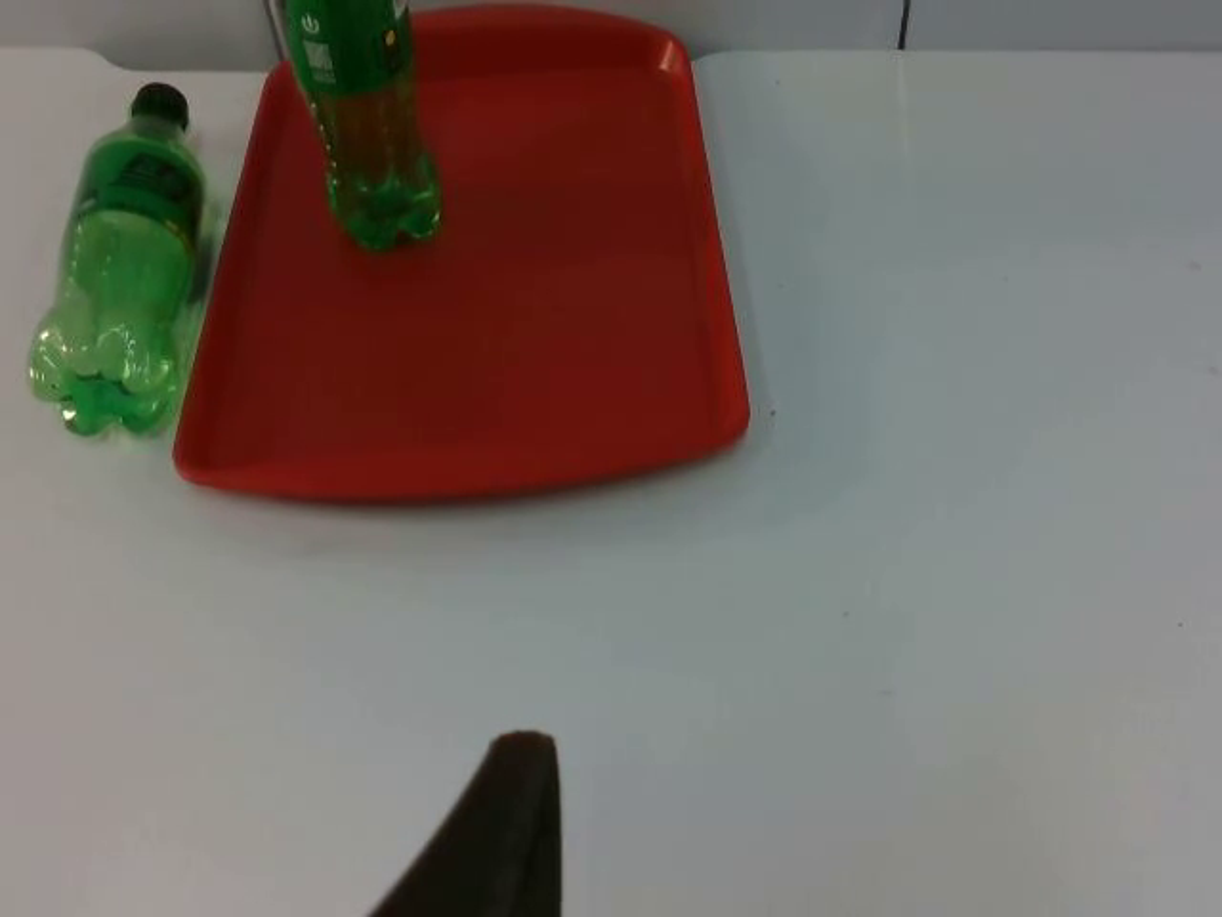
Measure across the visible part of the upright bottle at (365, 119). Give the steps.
True size ≈ 4.8 cm
Opposite edges: (317, 128), (417, 111)
Size in the image = √((417 - 317)² + (128 - 111)²) = 101 px
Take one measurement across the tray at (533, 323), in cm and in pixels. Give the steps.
True size ≈ 25.5 cm
Opposite edges: (218, 270), (719, 235)
Size in the image = √((719 - 218)² + (270 - 235)²) = 502 px
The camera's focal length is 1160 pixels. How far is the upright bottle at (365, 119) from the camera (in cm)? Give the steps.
Depth = focal length × true size / size in the image = 1160 × 4.8 / 101 = 55.1 cm
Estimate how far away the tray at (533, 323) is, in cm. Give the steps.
Depth = focal length × true size / size in the image = 1160 × 25.5 / 502 = 58.9 cm
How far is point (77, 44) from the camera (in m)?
0.77
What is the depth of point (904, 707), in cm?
42.8
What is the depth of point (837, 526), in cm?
48.4
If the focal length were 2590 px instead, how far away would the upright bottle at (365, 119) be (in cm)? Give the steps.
Depth = focal length × true size / size in the image = 2590 × 4.8 / 101 = 123.1 cm
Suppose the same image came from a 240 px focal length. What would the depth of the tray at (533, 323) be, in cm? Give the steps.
Depth = focal length × true size / size in the image = 240 × 25.5 / 502 = 12.2 cm
